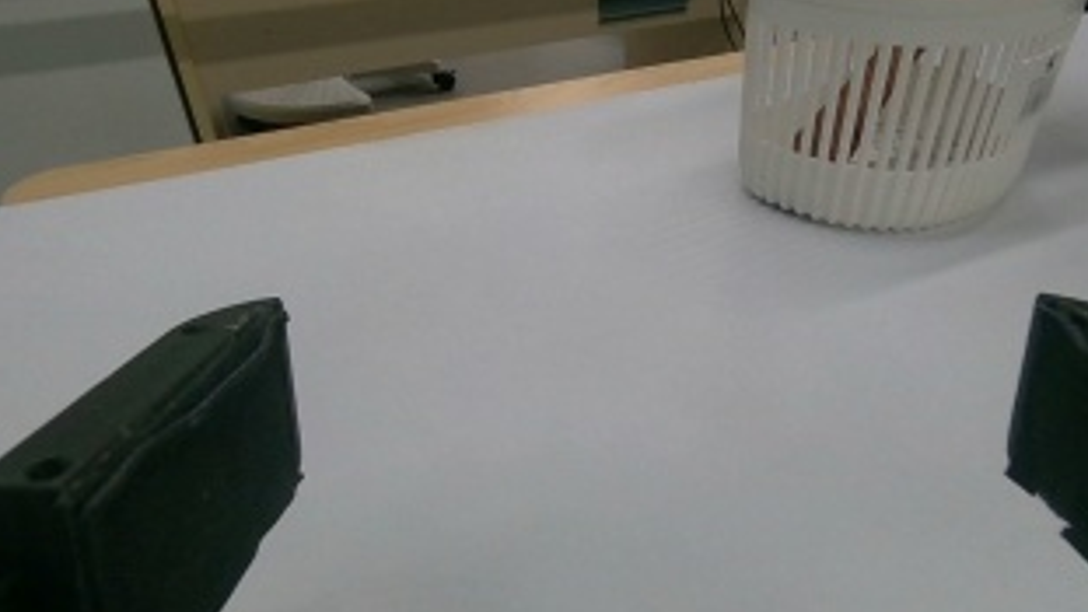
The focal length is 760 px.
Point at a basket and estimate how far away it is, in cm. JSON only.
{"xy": [897, 78], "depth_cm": 28.2}
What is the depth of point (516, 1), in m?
1.48
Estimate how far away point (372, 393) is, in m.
0.25
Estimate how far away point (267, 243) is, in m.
0.34
